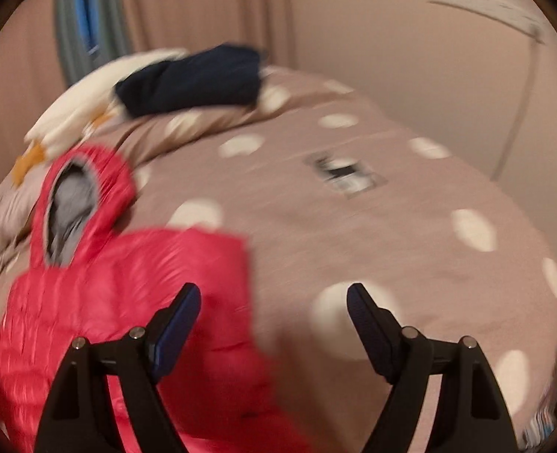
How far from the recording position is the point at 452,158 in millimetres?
304

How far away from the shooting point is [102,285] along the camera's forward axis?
0.454 feet

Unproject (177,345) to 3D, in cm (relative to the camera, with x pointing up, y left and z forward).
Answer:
(-4.9, 4.2, 7.8)

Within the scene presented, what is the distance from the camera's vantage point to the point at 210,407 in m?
0.09

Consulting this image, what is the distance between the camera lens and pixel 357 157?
30.5 centimetres

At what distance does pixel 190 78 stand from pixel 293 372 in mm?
476

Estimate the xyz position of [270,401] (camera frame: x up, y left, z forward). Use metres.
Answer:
(-0.116, 0.005, 0.118)

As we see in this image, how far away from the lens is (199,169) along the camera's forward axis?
0.32 m

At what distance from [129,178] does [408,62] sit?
92.4 cm

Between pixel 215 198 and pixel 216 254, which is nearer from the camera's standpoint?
pixel 216 254

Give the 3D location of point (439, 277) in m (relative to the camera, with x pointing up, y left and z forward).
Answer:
(-0.048, -0.153, 0.173)

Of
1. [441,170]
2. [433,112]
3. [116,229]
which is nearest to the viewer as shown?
[116,229]

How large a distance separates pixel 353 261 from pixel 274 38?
4.322ft

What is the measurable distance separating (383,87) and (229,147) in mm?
776

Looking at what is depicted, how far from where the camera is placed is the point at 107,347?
0.200 ft

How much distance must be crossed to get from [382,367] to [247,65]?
0.50 m

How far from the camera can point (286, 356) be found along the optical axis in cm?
14.8

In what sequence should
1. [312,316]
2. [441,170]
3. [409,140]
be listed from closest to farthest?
[312,316] → [441,170] → [409,140]

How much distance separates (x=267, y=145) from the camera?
1.153 feet

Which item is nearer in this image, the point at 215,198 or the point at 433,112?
the point at 215,198

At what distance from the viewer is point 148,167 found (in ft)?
1.14

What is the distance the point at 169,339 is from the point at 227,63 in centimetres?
47.3

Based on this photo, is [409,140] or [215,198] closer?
[215,198]
